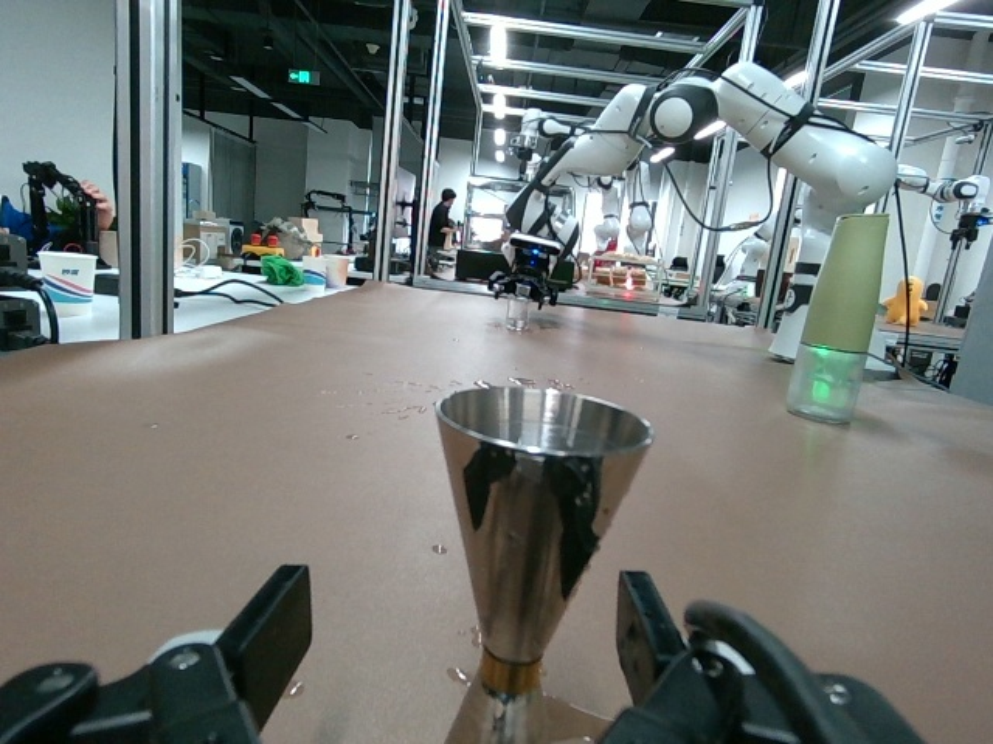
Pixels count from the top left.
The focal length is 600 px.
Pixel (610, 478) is 11.1 cm above the table.
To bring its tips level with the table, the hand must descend 5.6 cm.
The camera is 15.3 cm above the table.
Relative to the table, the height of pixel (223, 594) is 0.0 cm.
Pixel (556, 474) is 11.3 cm above the table.
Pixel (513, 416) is 11.3 cm above the table.
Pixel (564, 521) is 10.2 cm above the table.
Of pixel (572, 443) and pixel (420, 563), pixel (572, 443) is higher.
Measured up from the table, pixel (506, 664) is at 5.5 cm.
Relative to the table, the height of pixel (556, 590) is 8.2 cm.
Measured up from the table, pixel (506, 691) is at 4.6 cm.
